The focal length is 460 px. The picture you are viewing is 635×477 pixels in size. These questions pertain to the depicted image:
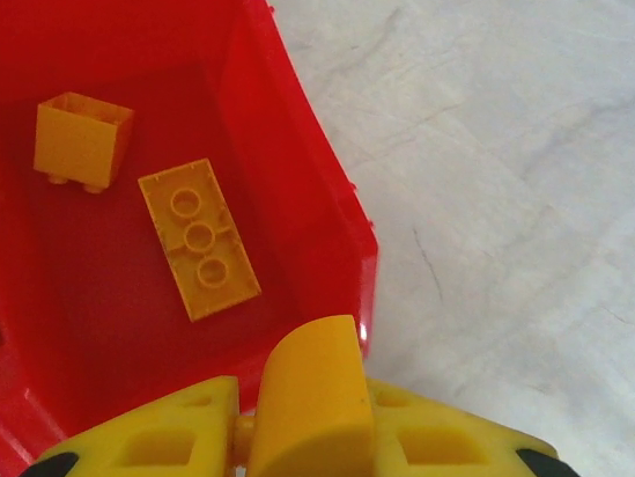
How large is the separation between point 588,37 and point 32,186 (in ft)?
1.18

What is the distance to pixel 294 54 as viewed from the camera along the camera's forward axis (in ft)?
0.82

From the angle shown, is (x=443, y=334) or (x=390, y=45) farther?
(x=390, y=45)

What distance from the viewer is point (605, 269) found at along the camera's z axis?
0.924 feet

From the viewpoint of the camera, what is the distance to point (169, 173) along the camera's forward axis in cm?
19.1

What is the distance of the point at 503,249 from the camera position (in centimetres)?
26.4

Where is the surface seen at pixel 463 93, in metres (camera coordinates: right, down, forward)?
(0.088, -0.088, 0.279)

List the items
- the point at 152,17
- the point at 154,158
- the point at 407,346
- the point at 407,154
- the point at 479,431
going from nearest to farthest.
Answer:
the point at 479,431
the point at 152,17
the point at 154,158
the point at 407,346
the point at 407,154

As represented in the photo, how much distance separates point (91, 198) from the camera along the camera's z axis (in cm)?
20.0

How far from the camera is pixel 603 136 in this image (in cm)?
30.6

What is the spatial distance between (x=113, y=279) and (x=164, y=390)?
0.175 ft

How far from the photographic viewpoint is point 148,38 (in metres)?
0.20

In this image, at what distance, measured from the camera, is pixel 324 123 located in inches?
9.73

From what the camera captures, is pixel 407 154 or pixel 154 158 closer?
pixel 154 158

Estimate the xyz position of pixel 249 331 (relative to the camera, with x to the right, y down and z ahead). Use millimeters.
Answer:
(-32, 43, 209)

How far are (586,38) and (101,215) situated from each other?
1.100 ft

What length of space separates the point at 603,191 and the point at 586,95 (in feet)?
0.22

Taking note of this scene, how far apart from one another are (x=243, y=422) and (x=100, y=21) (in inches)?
6.58

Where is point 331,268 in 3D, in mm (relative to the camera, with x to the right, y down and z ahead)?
(5, 11, 170)

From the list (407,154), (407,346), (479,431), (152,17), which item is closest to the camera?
(479,431)

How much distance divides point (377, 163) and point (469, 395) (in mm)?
130

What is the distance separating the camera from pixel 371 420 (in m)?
0.07

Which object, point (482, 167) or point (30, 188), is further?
point (482, 167)
